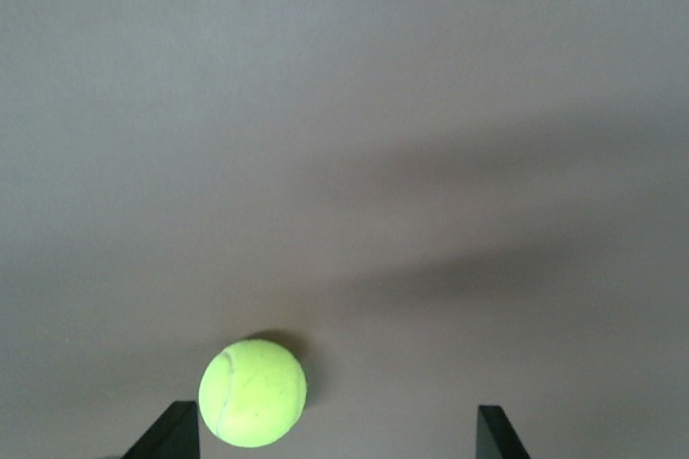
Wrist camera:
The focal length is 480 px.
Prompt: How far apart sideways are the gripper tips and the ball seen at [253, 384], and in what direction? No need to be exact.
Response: left by 2 inches

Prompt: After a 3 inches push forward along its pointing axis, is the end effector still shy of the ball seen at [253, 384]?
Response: yes

